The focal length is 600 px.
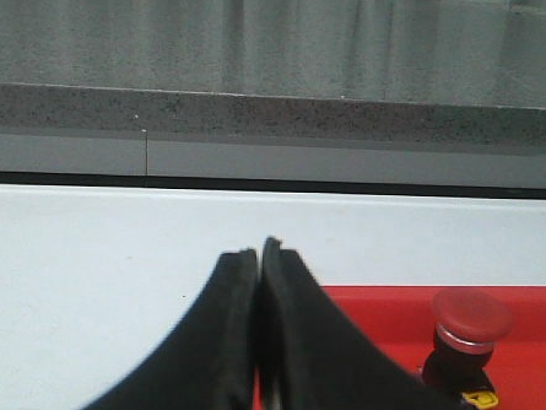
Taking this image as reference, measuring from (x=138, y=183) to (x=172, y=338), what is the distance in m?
0.506

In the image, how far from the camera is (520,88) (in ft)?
1.974

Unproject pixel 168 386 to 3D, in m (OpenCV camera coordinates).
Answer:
(-0.012, 0.021, 0.073)

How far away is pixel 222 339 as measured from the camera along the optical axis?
85mm

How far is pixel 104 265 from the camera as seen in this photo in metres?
0.454

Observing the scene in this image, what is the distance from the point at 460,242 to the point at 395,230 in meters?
0.055

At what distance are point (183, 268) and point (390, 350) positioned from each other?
0.532ft

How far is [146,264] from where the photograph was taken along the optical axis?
1.511ft

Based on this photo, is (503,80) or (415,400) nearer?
(415,400)

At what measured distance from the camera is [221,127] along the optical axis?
1.780ft

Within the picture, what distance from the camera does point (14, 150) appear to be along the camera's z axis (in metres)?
0.547

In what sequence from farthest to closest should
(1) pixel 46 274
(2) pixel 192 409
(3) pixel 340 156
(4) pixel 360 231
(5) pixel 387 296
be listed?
(3) pixel 340 156, (4) pixel 360 231, (1) pixel 46 274, (5) pixel 387 296, (2) pixel 192 409

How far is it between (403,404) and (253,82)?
1.672 ft

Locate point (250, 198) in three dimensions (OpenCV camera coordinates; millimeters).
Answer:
(-21, -6, 566)

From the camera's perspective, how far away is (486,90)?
0.590 m

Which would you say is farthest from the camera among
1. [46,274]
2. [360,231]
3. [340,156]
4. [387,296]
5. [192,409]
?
[340,156]

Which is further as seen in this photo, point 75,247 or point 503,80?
point 503,80

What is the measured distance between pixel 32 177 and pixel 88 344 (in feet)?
0.798

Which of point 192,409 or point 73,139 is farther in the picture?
point 73,139

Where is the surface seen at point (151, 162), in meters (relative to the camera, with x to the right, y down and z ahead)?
(-0.115, -0.040, 0.566)

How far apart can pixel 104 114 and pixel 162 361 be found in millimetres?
480

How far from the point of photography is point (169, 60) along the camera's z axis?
60.3 cm

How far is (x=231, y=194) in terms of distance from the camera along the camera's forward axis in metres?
0.570
